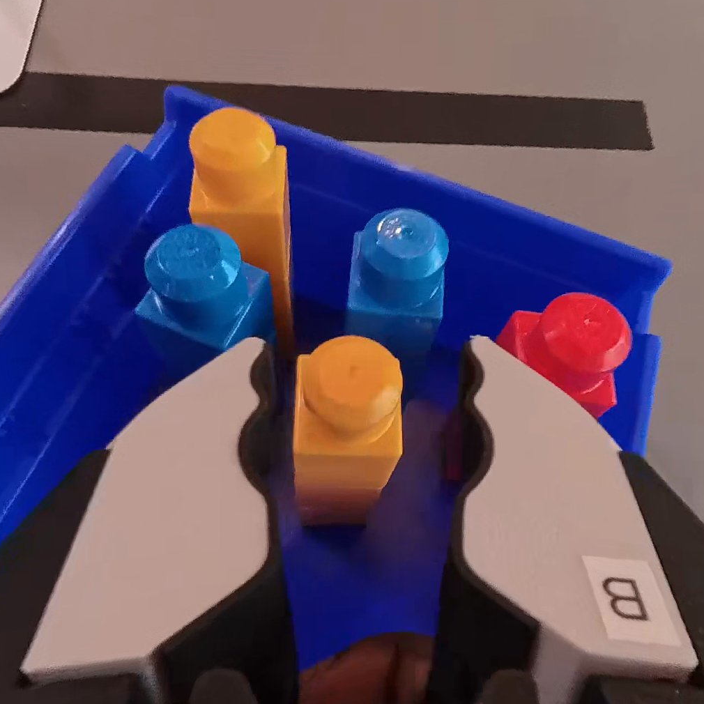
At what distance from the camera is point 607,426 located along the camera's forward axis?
0.642 feet

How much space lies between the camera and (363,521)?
248 millimetres

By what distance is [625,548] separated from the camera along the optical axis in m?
0.07

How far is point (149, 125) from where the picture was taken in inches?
14.27

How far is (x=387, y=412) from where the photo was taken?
152 mm

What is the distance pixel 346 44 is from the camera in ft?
1.34

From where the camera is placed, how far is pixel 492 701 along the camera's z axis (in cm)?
5.6

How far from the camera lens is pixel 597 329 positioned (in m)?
0.16

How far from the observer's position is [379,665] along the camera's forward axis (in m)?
0.20
